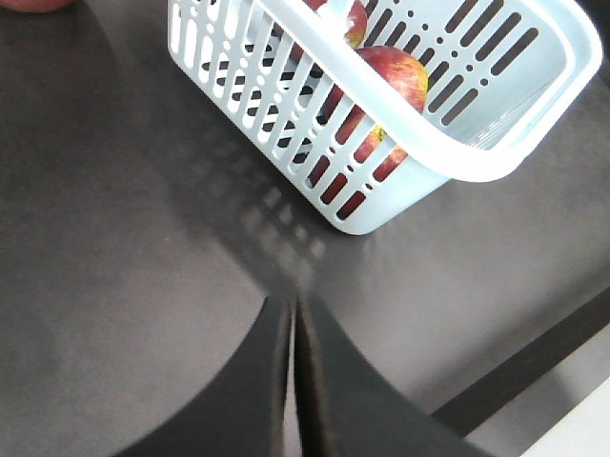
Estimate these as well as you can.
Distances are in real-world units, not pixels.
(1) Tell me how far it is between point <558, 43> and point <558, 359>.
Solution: 23.3 centimetres.
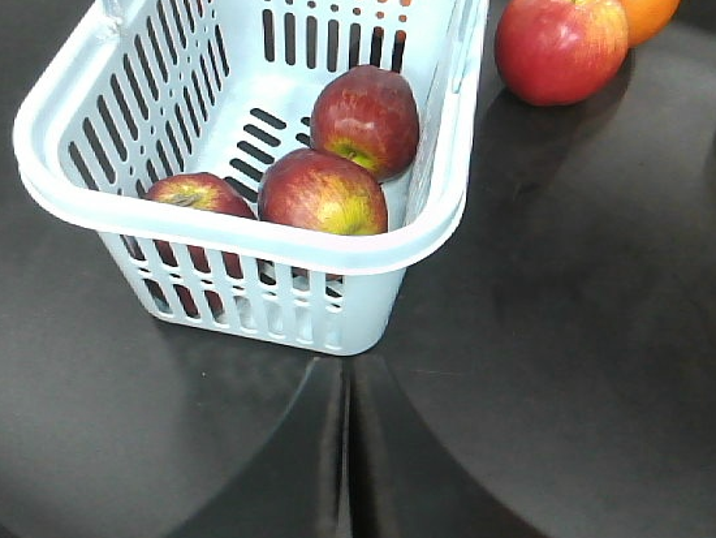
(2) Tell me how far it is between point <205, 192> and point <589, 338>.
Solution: 25.3 centimetres.
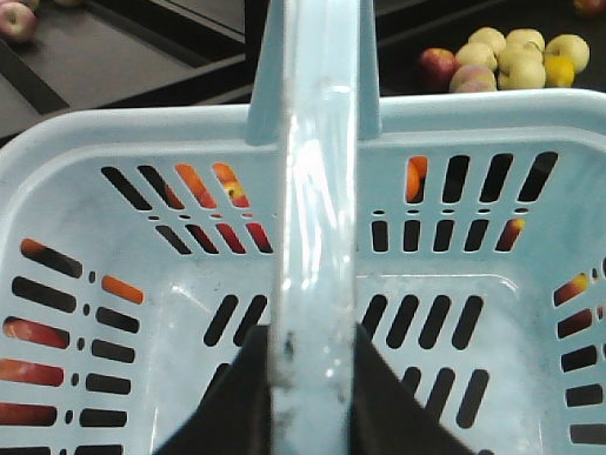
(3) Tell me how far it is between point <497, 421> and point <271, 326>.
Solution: 24.8 centimetres.
